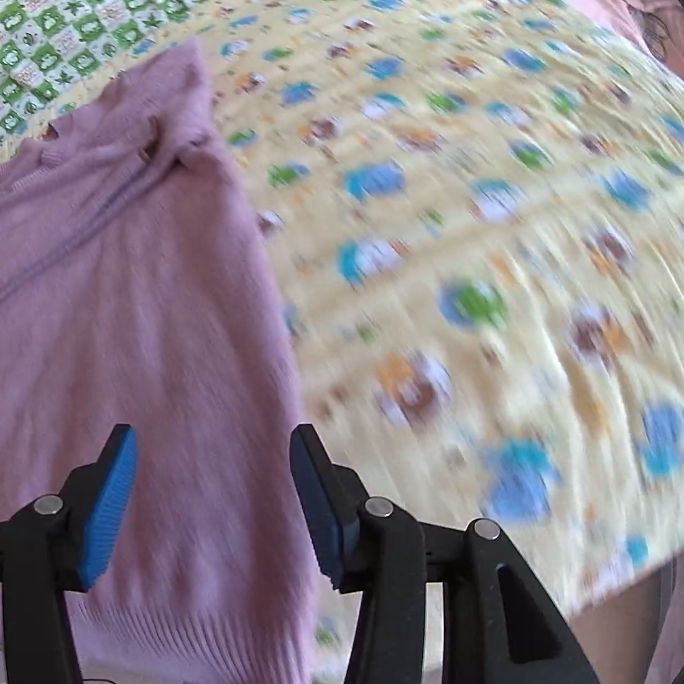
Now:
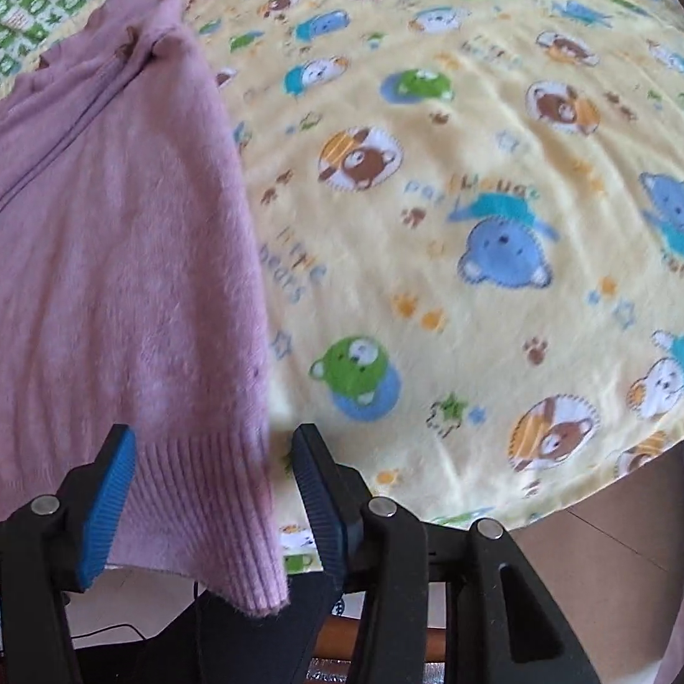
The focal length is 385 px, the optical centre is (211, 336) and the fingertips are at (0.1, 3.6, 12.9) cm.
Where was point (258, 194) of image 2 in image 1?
[315, 406]
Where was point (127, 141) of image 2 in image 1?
[157, 276]
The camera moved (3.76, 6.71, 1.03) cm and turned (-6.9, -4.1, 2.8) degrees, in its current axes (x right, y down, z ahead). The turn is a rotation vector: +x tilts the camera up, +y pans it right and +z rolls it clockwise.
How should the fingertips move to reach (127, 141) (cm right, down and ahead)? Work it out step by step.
Same point in image 1: (157, 276)
Lens distortion: too large to triangulate
Depth by eye: about 23.3 cm
Right of the camera: about -5.7 cm
Down from the camera: about -13.2 cm
Offset = (right, down, depth) - fingertips = (-5.7, -13.2, 23.3) - (0.1, 3.6, 12.9) = (-5.8, -16.8, 10.4) cm
Between the fingers? no
